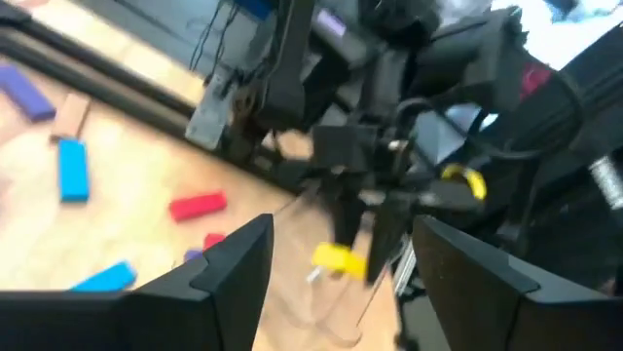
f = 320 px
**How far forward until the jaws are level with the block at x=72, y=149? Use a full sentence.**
Projected onto the approach axis, the distance from the fingertips to the block at x=72, y=149 comes to 25.2 centimeters.

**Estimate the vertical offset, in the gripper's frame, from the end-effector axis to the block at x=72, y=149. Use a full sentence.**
In the gripper's frame, the vertical correction needed to align with the block at x=72, y=149 is 3.6 centimeters down.

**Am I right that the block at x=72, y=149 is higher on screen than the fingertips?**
Yes.

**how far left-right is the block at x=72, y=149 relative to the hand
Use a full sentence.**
Laterally, the block at x=72, y=149 lies away from the gripper tips by 29.0 centimeters left.

